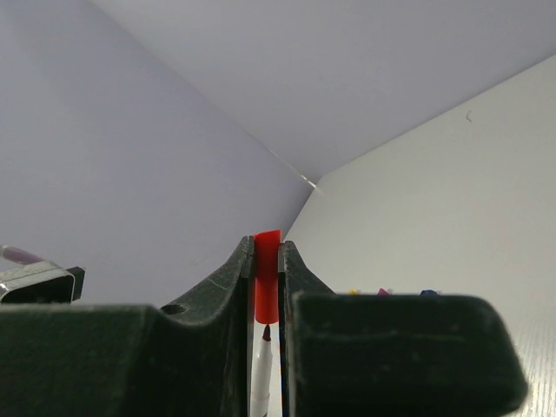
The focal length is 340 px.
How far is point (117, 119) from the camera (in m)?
0.808
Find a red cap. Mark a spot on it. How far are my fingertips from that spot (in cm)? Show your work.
Where the fingertips would meet: at (277, 244), depth ~ 14.9 cm
Red cap: at (267, 241), depth ~ 14.4 cm
Forward = object depth - fingertip depth = 14.4 - 14.9 = -0.5 cm
Right of the fingertips ~ -0.4 cm
Down from the fingertips ~ -0.2 cm
Straight-line distance = sqrt(forward**2 + right**2 + down**2) = sqrt((-0.5)**2 + (-0.4)**2 + (-0.2)**2) = 0.7 cm
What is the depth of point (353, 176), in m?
0.788
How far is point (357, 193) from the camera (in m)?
0.709
